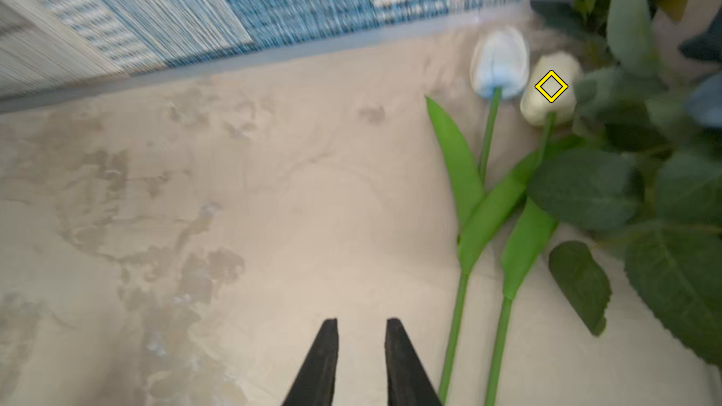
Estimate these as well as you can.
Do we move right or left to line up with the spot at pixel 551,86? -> right
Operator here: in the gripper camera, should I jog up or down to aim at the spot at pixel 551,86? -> up
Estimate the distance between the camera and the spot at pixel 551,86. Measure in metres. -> 0.163 m
